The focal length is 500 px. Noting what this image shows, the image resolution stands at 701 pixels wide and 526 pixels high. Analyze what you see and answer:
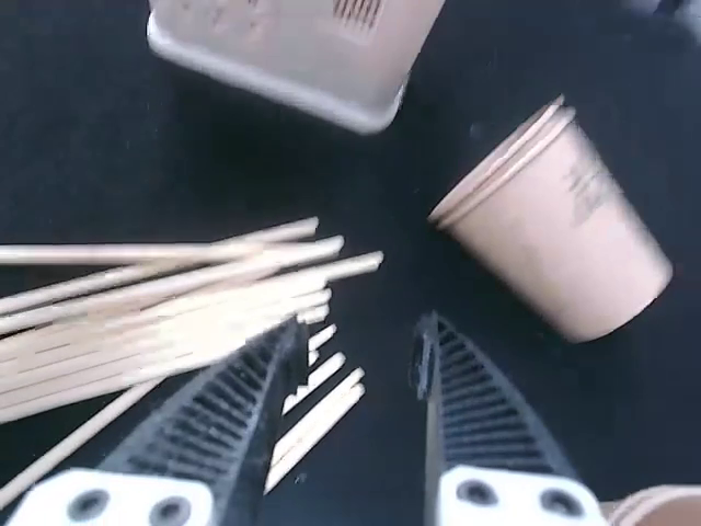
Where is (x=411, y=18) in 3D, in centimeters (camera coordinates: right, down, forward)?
(3.0, -10.6, 22.3)

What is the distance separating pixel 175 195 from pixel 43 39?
111 mm

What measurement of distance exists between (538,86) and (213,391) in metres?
0.295

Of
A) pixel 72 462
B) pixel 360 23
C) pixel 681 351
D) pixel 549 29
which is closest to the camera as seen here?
pixel 72 462

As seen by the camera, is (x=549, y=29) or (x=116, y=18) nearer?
(x=116, y=18)

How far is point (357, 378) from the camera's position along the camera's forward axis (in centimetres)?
22.2

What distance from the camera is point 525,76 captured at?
1.038 feet

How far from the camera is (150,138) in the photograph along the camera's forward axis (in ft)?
0.805

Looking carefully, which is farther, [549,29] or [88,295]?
[549,29]

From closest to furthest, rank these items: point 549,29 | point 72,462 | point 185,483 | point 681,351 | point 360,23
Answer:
point 185,483 → point 72,462 → point 360,23 → point 681,351 → point 549,29

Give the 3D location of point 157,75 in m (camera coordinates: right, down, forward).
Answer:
(-0.097, -0.094, 0.260)

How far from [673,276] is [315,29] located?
234mm

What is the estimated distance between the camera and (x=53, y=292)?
8.16 inches

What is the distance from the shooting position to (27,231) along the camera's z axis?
0.217 m

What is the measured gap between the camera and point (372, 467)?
210 millimetres

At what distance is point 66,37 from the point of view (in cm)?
25.7

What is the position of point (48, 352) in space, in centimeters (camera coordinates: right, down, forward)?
(-11.6, 3.8, 19.6)

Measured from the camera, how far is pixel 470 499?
75 mm

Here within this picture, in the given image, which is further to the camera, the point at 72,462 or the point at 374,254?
the point at 374,254

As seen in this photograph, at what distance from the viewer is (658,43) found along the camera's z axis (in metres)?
0.357

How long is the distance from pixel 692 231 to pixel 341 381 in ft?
0.758

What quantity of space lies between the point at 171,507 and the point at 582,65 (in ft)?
1.169

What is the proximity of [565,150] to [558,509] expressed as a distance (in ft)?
0.536
